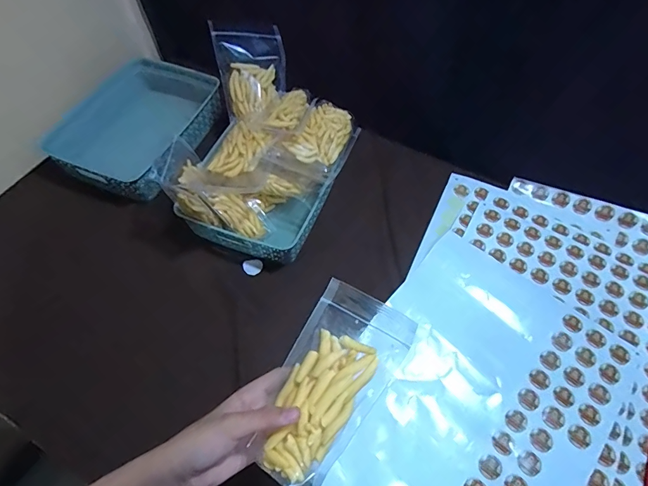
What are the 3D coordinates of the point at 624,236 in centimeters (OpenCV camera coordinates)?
(55.8, -1.1, 74.1)

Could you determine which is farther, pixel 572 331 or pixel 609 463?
pixel 572 331

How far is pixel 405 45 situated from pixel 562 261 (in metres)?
0.507

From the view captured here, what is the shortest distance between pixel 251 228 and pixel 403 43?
47.3cm

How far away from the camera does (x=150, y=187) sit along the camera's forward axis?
77.4cm

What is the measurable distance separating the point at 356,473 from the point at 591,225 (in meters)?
0.611

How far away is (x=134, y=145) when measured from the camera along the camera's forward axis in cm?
89.5

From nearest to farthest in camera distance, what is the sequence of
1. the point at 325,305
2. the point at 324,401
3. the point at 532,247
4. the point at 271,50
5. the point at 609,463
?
1. the point at 324,401
2. the point at 325,305
3. the point at 609,463
4. the point at 532,247
5. the point at 271,50

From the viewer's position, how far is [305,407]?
33.8cm

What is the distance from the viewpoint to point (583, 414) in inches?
22.97

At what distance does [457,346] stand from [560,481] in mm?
218

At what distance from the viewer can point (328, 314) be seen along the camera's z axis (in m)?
0.383

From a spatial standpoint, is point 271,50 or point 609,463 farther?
point 271,50

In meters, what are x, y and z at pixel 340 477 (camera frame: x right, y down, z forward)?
(0.023, 0.320, 0.548)

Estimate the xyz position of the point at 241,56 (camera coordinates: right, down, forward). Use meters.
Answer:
(-0.157, -0.357, 0.779)

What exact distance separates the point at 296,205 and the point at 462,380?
42.3 centimetres

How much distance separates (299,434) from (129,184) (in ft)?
1.961

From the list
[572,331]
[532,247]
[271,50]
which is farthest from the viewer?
[271,50]

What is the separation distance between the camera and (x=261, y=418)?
326 mm

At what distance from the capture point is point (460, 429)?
57.7 cm

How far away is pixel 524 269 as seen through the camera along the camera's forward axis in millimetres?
712

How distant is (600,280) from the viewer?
69.2 centimetres

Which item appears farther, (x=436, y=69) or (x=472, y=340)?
(x=436, y=69)
